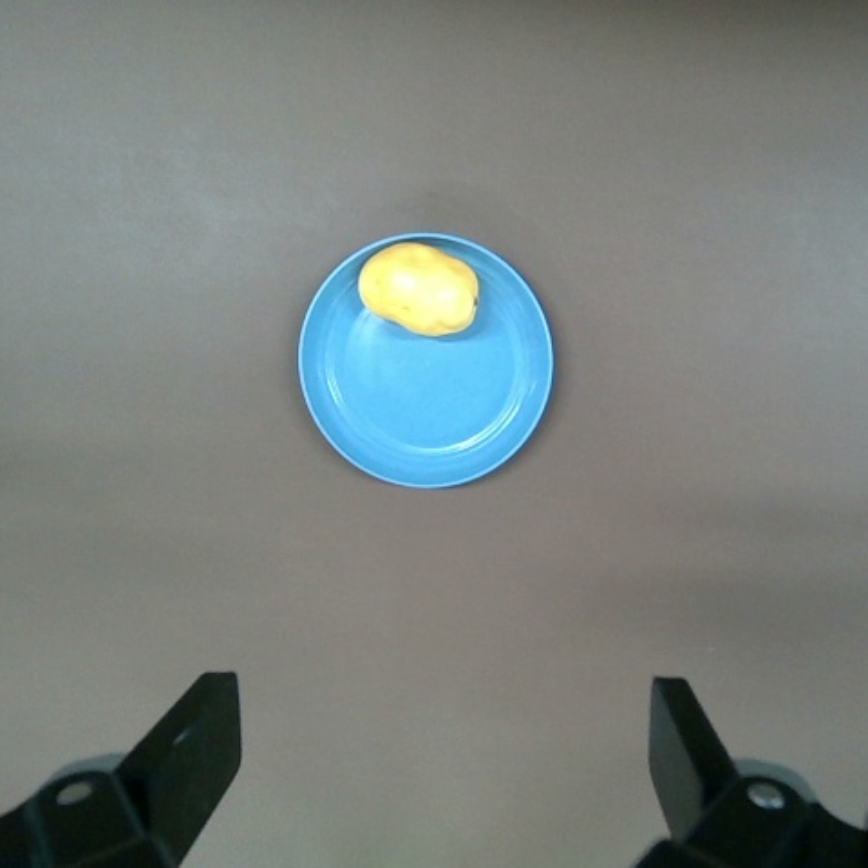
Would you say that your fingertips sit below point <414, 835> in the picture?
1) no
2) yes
1
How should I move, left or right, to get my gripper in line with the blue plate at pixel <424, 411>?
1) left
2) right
1
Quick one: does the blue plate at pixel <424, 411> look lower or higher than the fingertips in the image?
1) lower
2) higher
2
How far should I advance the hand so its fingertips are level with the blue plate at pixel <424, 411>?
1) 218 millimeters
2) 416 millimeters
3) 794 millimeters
2
